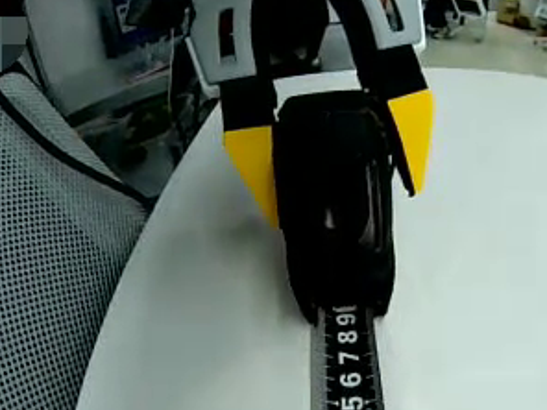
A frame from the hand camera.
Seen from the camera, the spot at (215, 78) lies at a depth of 168 millimeters.
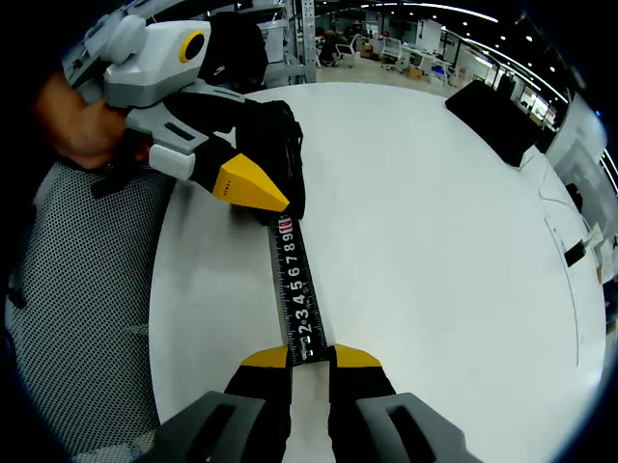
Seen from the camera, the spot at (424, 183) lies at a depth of 198 millimeters.
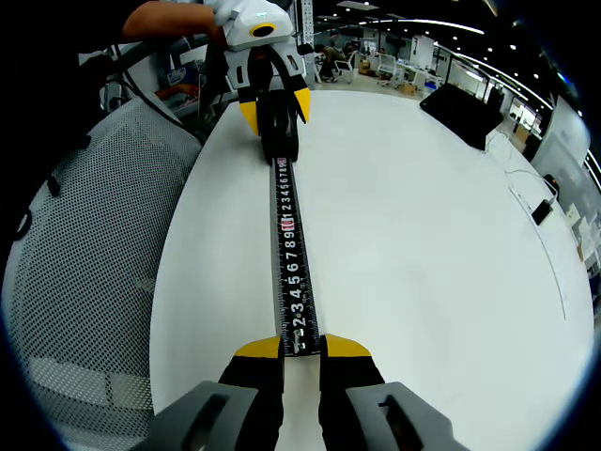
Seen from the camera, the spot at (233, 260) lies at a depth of 167 millimeters.
